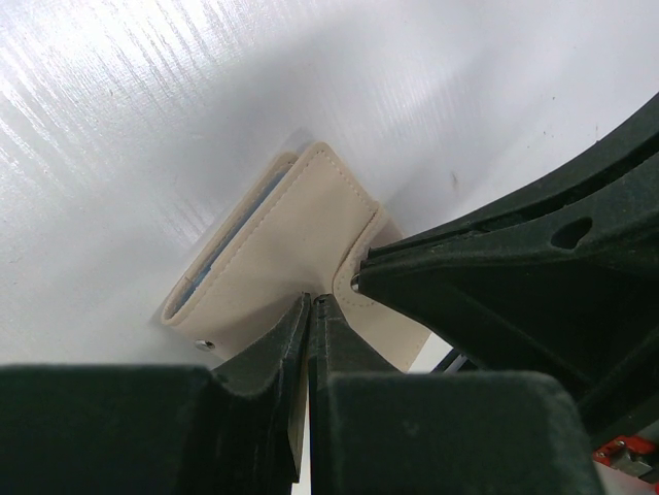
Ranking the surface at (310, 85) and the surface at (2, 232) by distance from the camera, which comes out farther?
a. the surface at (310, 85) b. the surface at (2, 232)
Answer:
a
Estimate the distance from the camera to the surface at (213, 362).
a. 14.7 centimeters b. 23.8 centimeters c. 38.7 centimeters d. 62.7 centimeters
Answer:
a
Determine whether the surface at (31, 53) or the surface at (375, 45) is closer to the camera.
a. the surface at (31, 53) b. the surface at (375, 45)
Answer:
a
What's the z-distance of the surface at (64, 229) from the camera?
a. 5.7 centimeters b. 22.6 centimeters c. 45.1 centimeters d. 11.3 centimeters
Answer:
d
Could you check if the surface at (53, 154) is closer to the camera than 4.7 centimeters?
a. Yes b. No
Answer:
b
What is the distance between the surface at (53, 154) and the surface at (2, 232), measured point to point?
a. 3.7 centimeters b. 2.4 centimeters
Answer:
b
